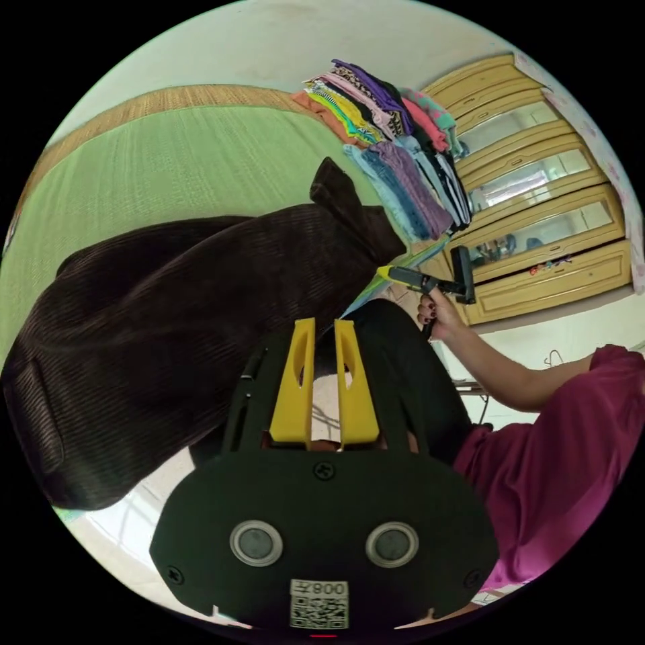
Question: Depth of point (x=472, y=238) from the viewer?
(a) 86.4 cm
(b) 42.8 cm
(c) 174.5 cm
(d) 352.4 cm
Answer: c

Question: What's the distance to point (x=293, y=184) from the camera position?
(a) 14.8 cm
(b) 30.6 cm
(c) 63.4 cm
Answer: c

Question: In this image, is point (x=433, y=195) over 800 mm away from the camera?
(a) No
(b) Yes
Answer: b

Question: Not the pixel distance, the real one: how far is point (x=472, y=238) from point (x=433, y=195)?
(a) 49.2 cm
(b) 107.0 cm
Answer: b

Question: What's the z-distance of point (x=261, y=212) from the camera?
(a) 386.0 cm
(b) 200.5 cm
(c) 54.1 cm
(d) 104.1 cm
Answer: c

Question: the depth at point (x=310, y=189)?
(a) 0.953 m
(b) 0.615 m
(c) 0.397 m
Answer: b

